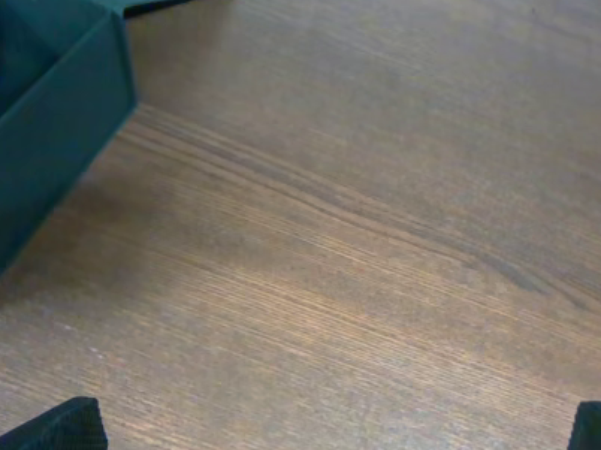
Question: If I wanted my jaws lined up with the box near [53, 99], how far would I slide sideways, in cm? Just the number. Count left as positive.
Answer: 15.9

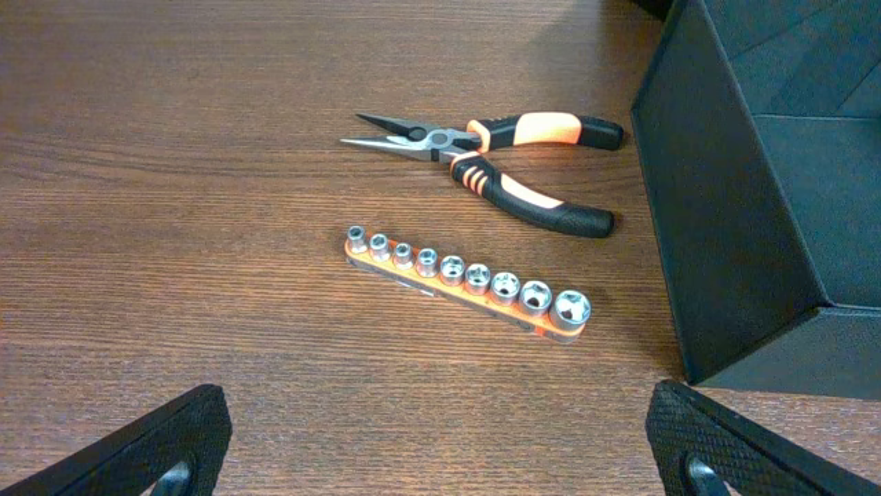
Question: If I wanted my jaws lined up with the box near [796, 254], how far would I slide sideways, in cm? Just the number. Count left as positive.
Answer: -10.6

